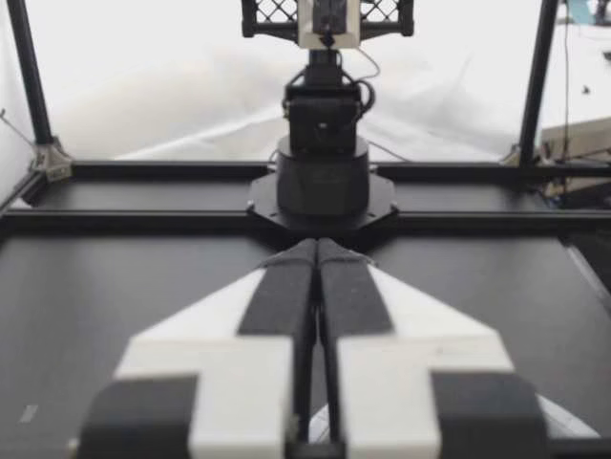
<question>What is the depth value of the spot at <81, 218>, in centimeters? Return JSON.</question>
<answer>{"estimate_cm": 69.2}</answer>
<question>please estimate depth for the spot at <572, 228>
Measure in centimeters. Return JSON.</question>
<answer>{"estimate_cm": 70.5}</answer>
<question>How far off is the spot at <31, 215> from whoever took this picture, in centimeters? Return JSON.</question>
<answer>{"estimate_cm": 69.4}</answer>
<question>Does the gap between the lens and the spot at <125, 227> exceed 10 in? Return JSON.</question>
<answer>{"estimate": true}</answer>
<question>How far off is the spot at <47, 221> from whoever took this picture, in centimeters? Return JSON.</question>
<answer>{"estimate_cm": 69.6}</answer>
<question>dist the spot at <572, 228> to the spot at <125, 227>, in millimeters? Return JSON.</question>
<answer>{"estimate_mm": 515}</answer>
